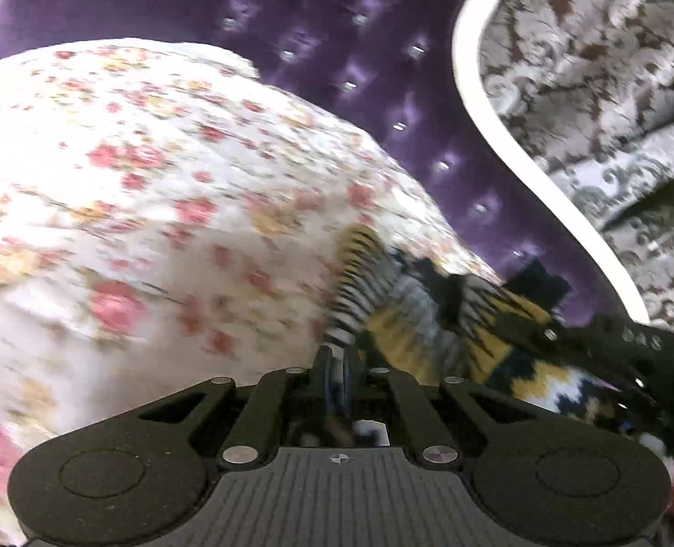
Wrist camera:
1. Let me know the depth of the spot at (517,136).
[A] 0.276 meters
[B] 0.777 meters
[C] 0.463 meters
[C]
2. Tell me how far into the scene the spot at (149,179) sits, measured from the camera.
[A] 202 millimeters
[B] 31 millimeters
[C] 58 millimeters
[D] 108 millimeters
[A]
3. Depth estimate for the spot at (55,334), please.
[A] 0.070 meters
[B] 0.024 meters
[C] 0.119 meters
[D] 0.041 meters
[C]
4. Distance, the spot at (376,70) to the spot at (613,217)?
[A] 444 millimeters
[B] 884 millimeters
[A]
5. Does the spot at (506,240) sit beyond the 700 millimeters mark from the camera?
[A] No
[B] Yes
[A]
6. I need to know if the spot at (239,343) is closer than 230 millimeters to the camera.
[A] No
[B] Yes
[B]
